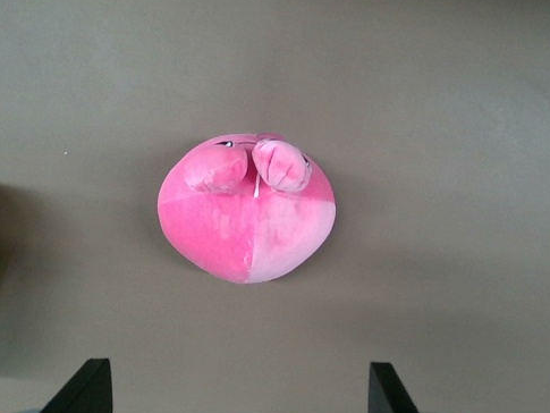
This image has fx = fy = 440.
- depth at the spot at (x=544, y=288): 57.0 centimeters.
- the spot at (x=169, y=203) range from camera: 45.5 centimeters.
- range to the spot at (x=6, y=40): 51.5 centimeters.
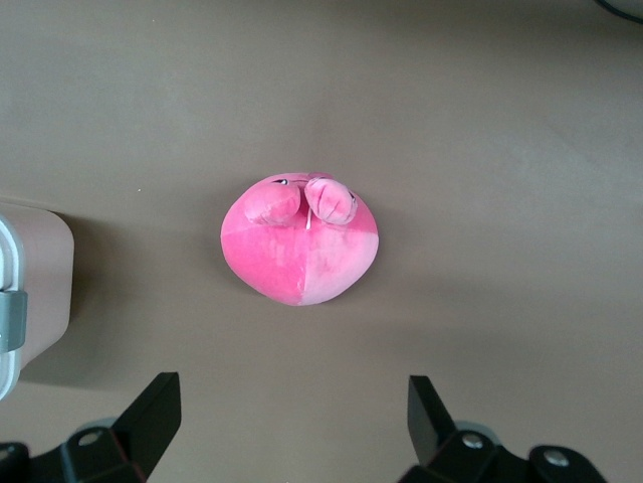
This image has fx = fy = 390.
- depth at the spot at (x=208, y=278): 55.5 centimeters.
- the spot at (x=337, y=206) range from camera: 37.8 centimeters.
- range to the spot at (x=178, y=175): 53.2 centimeters.
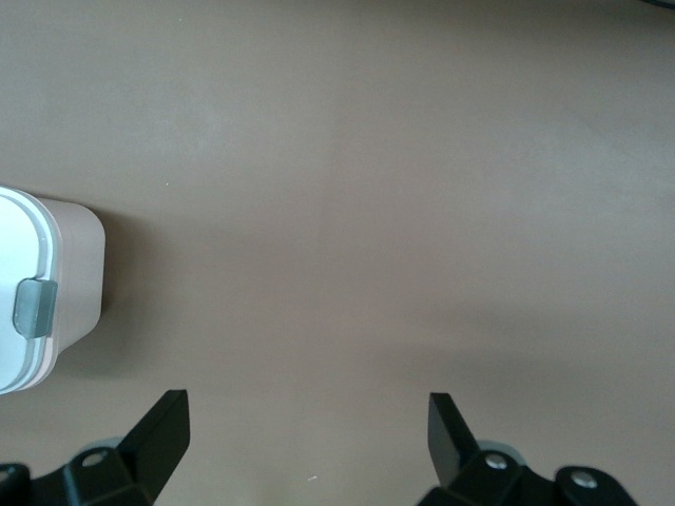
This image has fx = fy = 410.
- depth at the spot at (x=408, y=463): 63.0 centimeters.
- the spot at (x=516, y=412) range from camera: 61.5 centimeters.
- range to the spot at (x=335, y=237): 58.2 centimeters.
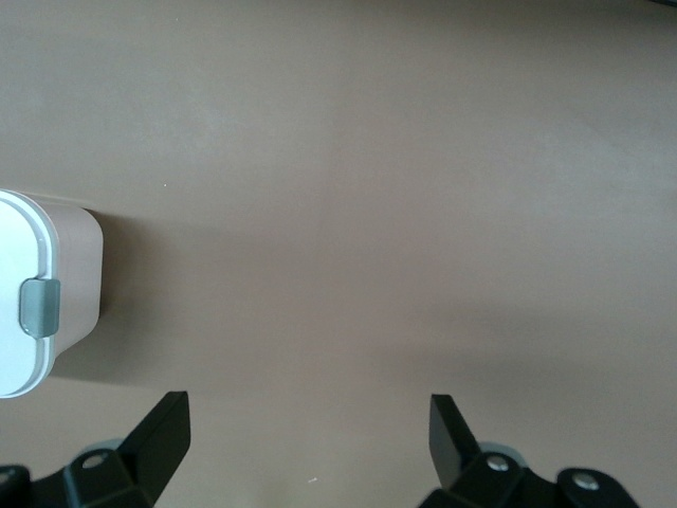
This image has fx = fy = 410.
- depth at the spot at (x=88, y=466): 10.9 centimeters.
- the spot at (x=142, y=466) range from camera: 11.9 centimeters.
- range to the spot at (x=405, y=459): 62.9 centimeters.
